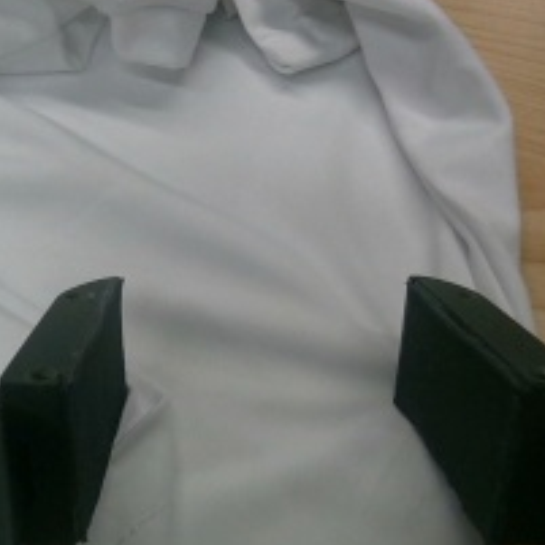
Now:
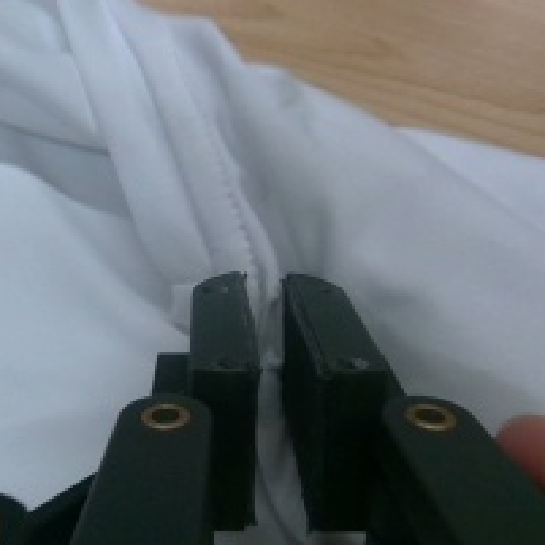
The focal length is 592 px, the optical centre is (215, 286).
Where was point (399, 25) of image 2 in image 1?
out of view
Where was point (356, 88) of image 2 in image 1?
out of view
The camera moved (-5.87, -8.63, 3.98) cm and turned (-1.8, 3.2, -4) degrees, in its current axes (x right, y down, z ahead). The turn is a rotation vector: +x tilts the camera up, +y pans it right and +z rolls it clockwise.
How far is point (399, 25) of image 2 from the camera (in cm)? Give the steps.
Match in image 1: out of view, so can't triangulate
Depth ≈ 17.4 cm
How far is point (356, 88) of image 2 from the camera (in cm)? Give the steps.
Match in image 1: out of view, so can't triangulate
Depth ≈ 16.0 cm
